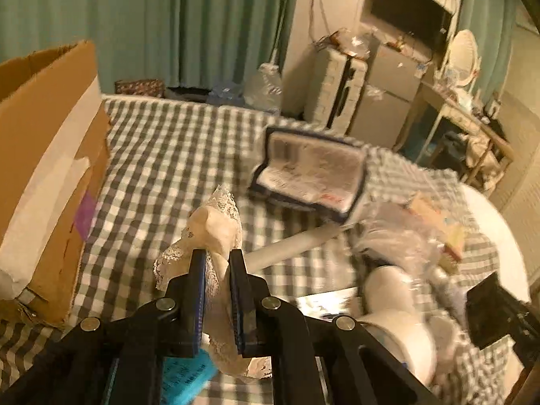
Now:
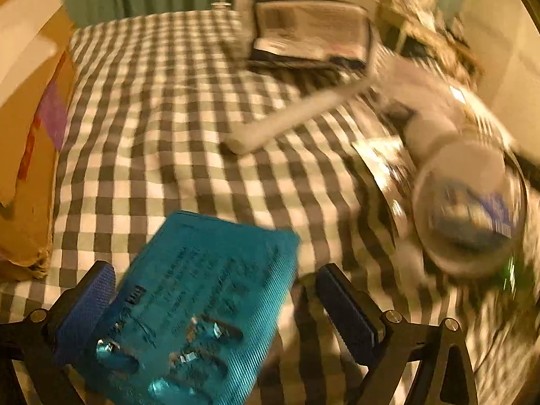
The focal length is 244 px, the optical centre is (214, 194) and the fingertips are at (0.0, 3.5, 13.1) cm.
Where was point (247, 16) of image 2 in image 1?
[259, 143]
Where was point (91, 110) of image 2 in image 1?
[114, 208]
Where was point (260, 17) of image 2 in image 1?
[270, 146]
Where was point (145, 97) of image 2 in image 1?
[157, 211]
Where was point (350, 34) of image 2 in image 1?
[344, 180]
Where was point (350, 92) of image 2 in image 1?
[330, 235]
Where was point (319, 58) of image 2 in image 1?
[308, 202]
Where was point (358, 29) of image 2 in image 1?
[353, 176]
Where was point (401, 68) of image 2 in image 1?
[386, 212]
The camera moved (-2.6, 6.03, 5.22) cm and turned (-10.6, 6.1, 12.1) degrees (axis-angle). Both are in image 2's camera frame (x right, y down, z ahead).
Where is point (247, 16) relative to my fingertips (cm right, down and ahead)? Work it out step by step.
Match in image 1: (259, 143)
Lens distortion: too large to triangulate
Depth by eye ≈ 17.8 cm
Right of the camera ≈ 3.0 cm
Down from the camera ≈ -16.3 cm
Offset = (right, down, depth) − fingertips = (3.0, -16.3, 17.8) − (0.0, 3.5, 13.1) = (3.0, -19.8, 4.7) cm
Between the fingers? no
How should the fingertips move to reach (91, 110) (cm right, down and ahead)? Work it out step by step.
Match in image 1: (114, 208)
Lens distortion: too large to triangulate
Depth by eye ≈ 15.9 cm
Right of the camera ≈ -9.3 cm
Down from the camera ≈ -6.4 cm
Offset = (right, down, depth) − fingertips = (-9.3, -6.4, 15.9) − (0.0, 3.5, 13.1) = (-9.3, -9.9, 2.8) cm
Between the fingers? no
